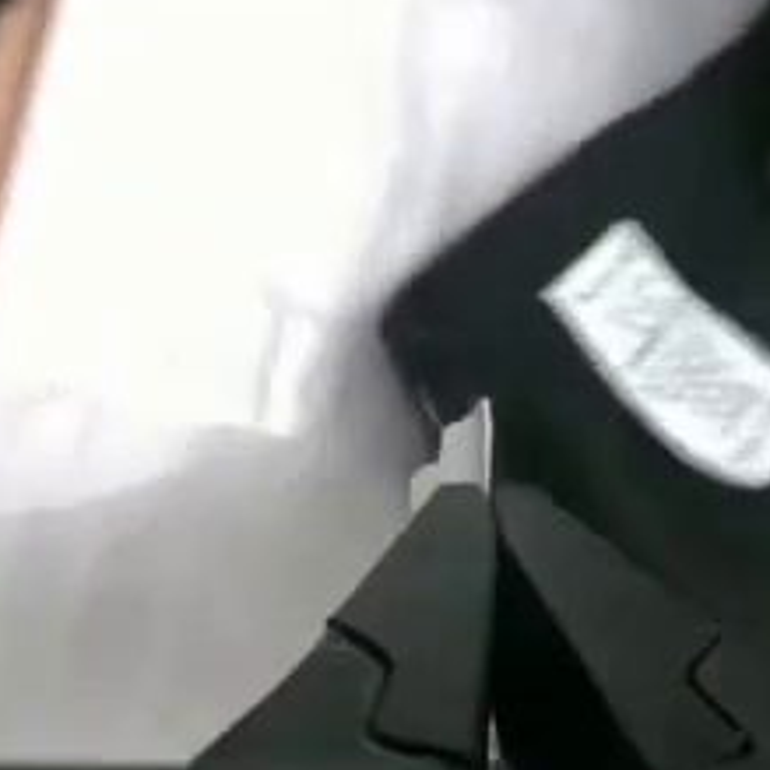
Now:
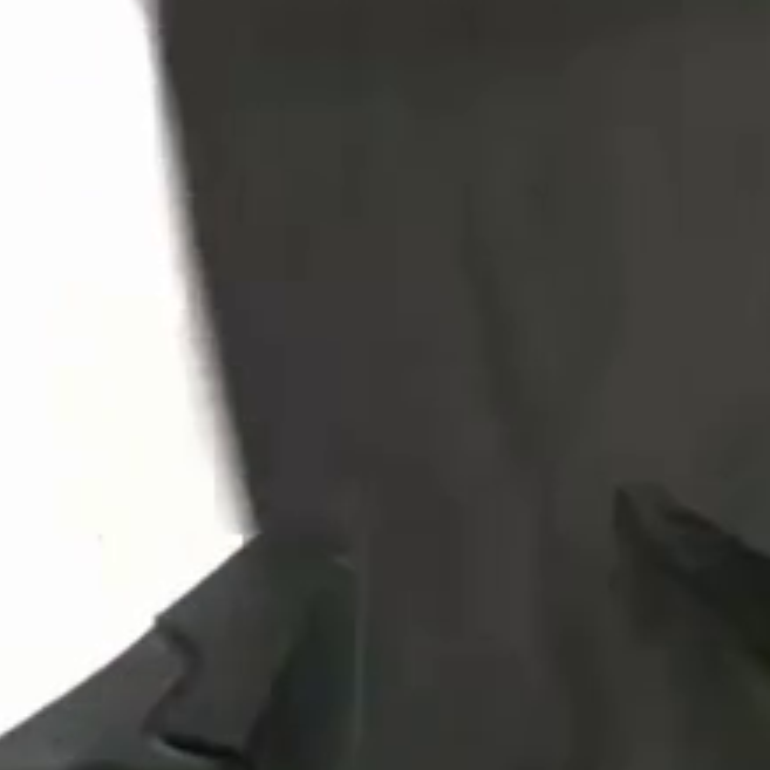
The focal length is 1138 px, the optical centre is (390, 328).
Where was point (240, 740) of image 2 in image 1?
on the gripper
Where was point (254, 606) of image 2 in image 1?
on the gripper
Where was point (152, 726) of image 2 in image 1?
on the gripper
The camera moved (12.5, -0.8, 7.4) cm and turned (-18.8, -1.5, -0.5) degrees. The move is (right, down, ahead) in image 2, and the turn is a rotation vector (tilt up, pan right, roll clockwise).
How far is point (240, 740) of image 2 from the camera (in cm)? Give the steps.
Same point in image 1: it moves with the camera, so can't triangulate
Estimated depth ~ 5.9 cm
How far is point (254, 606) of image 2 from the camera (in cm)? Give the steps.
Same point in image 1: it moves with the camera, so can't triangulate
Estimated depth ~ 7.6 cm
